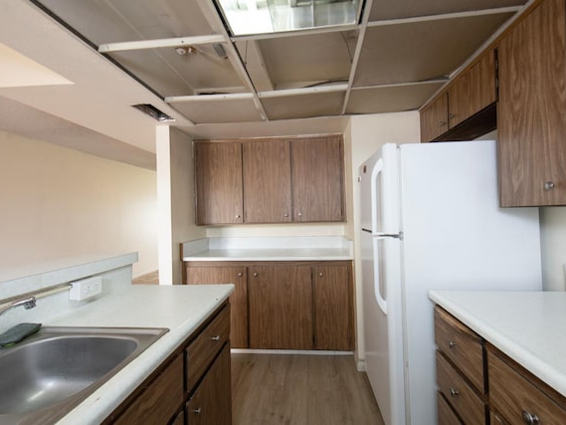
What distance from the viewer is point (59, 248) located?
12.6 feet

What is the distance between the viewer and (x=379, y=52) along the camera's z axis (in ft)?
4.20

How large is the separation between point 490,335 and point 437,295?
0.35 m

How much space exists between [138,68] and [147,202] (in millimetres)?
5145

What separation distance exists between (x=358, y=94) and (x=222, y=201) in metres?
1.75

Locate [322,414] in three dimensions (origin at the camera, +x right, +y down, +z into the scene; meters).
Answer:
(0.27, 1.37, 1.64)

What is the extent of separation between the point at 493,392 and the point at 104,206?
18.7 feet

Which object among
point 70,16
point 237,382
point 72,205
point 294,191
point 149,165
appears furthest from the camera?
point 149,165

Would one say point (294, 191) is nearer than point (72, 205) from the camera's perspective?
Yes

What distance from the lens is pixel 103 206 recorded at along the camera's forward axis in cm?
471

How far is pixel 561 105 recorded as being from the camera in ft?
2.61

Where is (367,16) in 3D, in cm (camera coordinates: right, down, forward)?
(37, -85, 104)

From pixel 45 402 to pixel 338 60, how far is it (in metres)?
2.17

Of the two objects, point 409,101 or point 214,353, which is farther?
point 409,101

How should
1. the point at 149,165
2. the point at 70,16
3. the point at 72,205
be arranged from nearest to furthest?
the point at 70,16
the point at 72,205
the point at 149,165

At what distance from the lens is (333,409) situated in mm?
1676

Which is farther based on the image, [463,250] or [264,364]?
[264,364]

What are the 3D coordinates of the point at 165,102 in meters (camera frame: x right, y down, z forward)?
(-0.88, -0.83, 1.86)

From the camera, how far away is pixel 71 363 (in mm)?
880

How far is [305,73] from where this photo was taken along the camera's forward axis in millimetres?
1782

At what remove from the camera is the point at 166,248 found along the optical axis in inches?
91.2

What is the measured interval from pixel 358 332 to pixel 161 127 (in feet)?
8.54

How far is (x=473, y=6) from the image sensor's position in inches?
39.9
